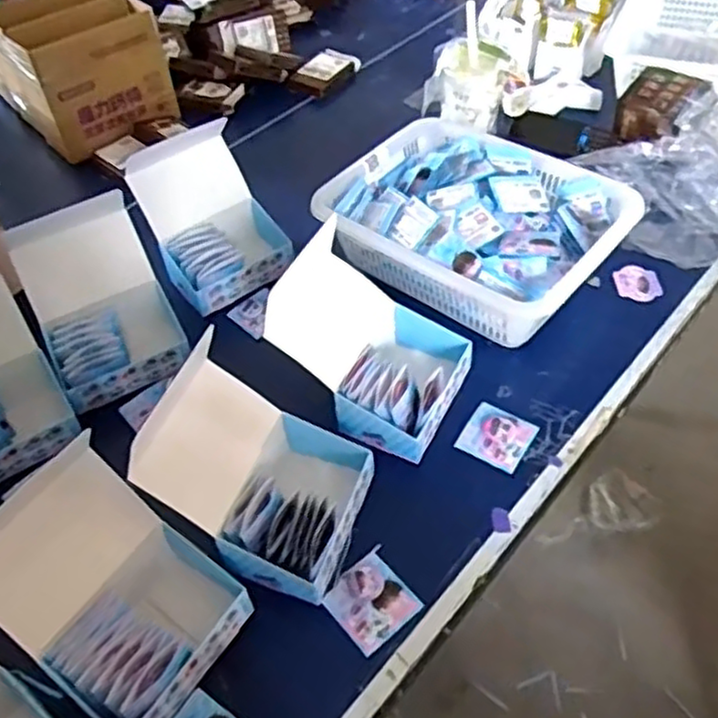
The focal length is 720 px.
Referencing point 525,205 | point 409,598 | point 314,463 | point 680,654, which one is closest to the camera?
point 409,598

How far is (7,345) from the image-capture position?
77.5 centimetres

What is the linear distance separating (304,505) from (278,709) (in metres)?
0.168

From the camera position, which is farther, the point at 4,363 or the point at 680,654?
the point at 680,654

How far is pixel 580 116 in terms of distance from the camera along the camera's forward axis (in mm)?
1223

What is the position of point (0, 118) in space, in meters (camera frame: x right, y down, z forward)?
(-0.699, -0.470, 1.349)

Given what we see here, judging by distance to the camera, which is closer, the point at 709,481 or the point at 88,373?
the point at 88,373

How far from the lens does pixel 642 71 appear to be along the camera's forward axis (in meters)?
1.112

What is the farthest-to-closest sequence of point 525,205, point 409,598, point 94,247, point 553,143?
1. point 553,143
2. point 525,205
3. point 94,247
4. point 409,598

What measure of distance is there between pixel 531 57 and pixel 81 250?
0.885 meters

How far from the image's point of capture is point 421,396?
29.96 inches

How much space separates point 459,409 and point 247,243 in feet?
1.277

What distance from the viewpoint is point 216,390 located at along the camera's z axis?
70.3cm

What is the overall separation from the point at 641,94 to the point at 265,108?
2.128 ft

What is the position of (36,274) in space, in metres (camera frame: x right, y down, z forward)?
(-0.371, -0.097, 0.806)

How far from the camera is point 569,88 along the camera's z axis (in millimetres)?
1218

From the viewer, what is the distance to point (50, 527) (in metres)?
0.603

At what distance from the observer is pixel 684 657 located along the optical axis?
1.343 m

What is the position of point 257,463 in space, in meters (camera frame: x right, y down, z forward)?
(-0.098, 0.100, 0.695)

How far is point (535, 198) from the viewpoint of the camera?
91.8cm

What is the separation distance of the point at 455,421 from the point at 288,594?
0.258 metres

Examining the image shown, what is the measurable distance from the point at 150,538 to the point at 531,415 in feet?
1.377

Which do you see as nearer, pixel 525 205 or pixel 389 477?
pixel 389 477
